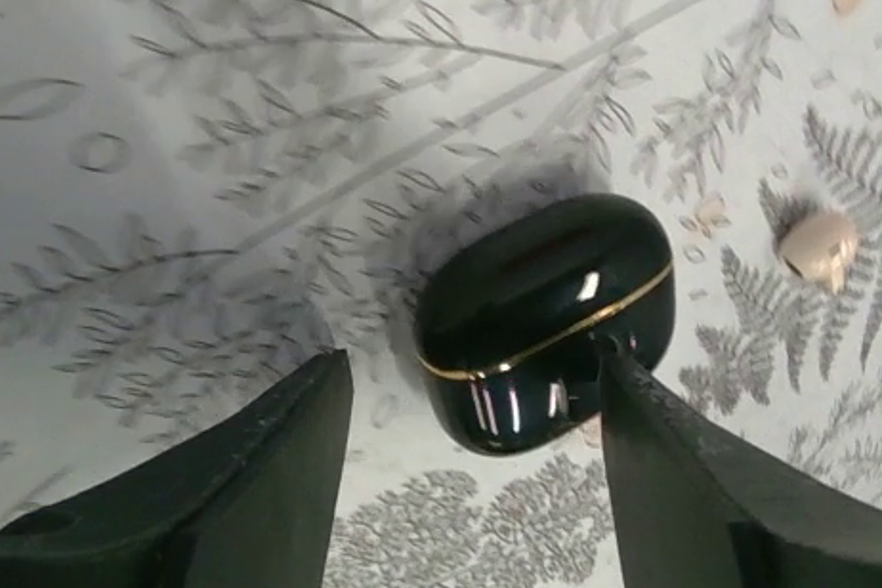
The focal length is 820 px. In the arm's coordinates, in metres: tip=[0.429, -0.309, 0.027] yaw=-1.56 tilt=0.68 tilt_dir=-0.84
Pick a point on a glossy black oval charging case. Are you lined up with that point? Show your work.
Glossy black oval charging case: pixel (558, 283)
Where the gripper would land, going straight down: (469, 371)
Offset right in the image ≈ 0.015 m
Offset up in the image ≈ 0.016 m
Image right, in the arm's axes = (cos(yaw), sin(yaw)) = (cos(-1.56), sin(-1.56)) = (0.011, -1.000)
Image up, in the arm's axes = (-sin(yaw), cos(yaw)) = (1.000, 0.011)
Move = offset right × image right + offset up × image up = 0.015 × (0.011, -1.000) + 0.016 × (1.000, 0.011) = (0.016, -0.015) m
Goal = tip + move = (0.429, -0.309) + (0.016, -0.015) = (0.445, -0.324) m
Distance to move = √(0.016² + (-0.015)²) = 0.022 m
Lined up (within 0.02 m)? 0.022 ≥ 0.02, so no
